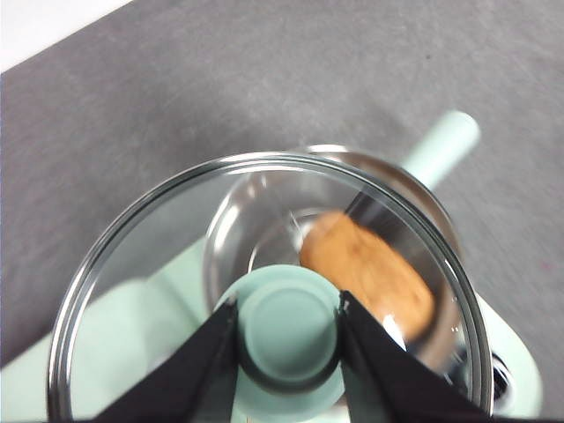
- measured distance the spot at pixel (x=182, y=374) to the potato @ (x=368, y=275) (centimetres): 11.2
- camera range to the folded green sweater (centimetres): No folded green sweater visible.
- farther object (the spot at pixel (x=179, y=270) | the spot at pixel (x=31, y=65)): spot at pixel (x=31, y=65)
